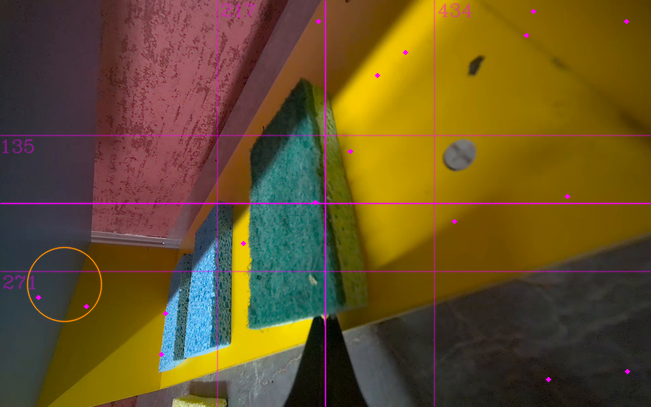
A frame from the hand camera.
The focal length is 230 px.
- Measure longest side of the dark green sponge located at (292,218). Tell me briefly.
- Judging from the image, the dark green sponge located at (292,218) is about 11.1 centimetres long.
